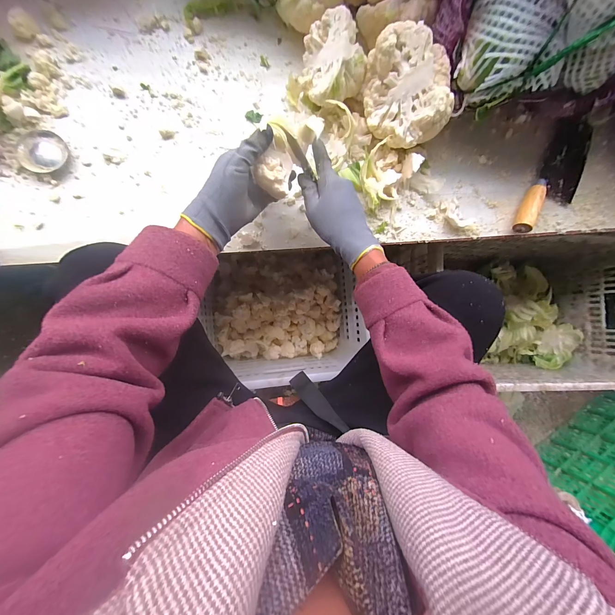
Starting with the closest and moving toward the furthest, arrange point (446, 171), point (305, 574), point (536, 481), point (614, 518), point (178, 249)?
1. point (305, 574)
2. point (536, 481)
3. point (178, 249)
4. point (446, 171)
5. point (614, 518)

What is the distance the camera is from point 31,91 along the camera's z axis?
0.390 metres

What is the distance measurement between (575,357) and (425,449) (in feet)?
2.636

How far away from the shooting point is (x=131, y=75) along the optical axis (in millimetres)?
422

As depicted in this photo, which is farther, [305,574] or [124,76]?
[124,76]

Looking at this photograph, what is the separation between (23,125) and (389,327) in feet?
1.925

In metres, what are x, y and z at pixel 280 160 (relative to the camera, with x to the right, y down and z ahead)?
(-0.035, -0.187, 0.346)

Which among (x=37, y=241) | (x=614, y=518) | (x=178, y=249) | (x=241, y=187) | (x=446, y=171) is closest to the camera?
(x=178, y=249)

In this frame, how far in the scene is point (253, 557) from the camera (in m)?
0.124

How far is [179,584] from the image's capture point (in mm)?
111

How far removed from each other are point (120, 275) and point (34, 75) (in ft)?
1.280

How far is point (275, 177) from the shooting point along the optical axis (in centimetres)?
33.9

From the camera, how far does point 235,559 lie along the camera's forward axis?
120 mm

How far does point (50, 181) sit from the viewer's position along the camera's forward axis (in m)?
0.399

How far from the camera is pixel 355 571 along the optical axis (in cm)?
13.3

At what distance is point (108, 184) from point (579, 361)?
45.37 inches

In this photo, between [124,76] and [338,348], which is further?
[338,348]

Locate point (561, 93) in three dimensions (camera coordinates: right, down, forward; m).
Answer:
(0.411, -0.346, 0.440)

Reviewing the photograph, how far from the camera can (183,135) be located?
0.431 meters

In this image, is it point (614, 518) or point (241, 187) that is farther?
point (614, 518)

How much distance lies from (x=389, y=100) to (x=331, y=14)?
5.67 inches

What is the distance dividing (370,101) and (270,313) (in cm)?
47.1

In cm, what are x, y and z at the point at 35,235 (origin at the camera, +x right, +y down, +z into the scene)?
(-39.5, -10.5, 39.4)
